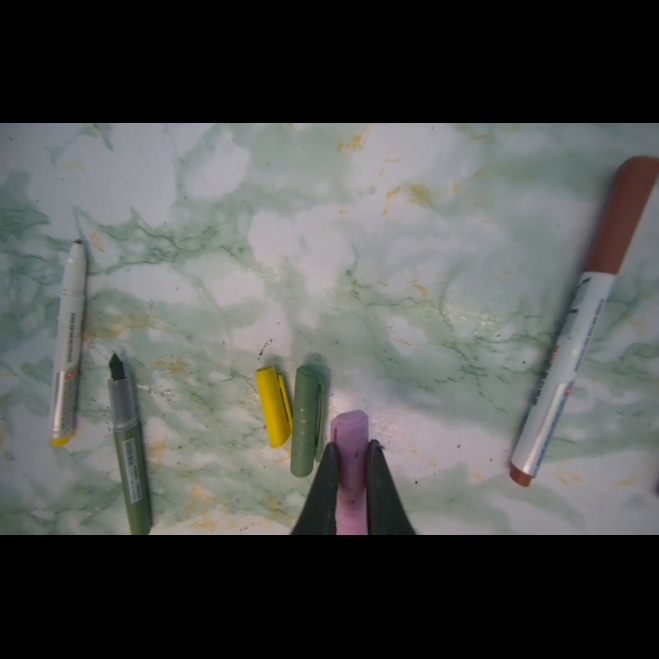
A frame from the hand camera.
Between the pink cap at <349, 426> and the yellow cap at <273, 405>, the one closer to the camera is the pink cap.
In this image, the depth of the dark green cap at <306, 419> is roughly 12.2 centimetres.
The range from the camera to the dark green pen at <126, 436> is 14.3 centimetres.
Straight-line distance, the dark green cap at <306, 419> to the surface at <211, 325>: 7.6 centimetres.
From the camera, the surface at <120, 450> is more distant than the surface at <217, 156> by 2.4 centimetres.
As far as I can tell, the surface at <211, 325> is 13.4 centimetres from the camera.
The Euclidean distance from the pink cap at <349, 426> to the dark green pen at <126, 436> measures 15.4 centimetres.
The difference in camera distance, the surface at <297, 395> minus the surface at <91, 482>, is -4.5 centimetres.
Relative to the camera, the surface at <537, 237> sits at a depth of 10.5 centimetres.
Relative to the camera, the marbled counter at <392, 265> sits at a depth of 11.6 centimetres.
